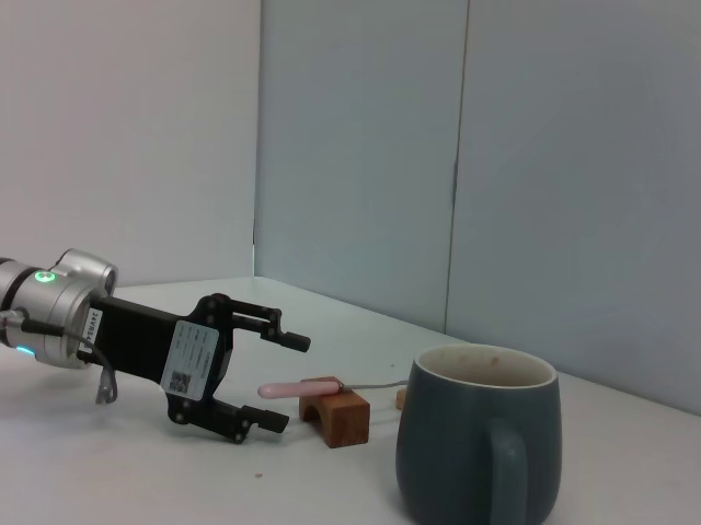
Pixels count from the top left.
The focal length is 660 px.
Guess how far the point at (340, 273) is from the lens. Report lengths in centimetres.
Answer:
89.7
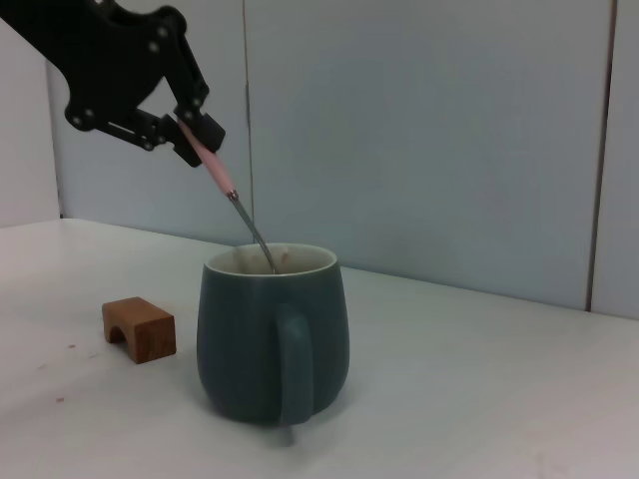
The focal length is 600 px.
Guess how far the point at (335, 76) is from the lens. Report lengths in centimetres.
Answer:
62.1
